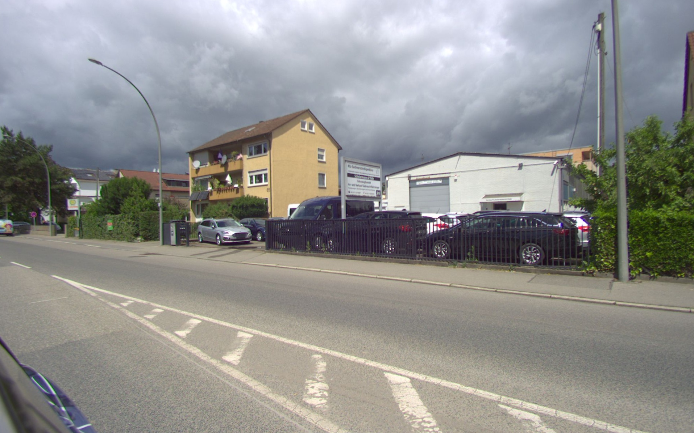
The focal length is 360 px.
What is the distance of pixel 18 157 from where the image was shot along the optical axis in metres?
43.4

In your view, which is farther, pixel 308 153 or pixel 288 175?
pixel 308 153

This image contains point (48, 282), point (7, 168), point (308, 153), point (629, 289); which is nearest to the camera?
point (629, 289)

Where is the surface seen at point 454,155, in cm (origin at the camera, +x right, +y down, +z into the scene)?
(944, -520, 3176)

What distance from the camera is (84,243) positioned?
1040 inches

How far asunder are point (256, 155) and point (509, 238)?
28.8m

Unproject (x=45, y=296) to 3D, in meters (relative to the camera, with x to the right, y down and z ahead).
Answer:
(-6.08, 1.57, 7.19)

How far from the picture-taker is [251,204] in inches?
1238

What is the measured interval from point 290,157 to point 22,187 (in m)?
34.3

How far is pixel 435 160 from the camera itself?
32703 mm

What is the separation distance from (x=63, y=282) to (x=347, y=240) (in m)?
8.31

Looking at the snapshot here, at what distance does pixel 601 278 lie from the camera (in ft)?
26.9

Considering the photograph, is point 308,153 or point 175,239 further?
point 308,153

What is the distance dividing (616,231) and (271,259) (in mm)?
10416

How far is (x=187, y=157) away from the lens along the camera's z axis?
4165 centimetres

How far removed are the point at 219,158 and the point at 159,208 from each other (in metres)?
17.9

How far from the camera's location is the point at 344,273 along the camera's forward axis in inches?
401

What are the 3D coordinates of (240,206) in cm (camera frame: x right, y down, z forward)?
(-933, -91, 3136)

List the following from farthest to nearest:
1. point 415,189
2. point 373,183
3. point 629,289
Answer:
point 415,189
point 373,183
point 629,289

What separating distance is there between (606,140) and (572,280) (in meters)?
4.06

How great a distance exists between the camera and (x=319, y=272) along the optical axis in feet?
34.8

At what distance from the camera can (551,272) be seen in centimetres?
891
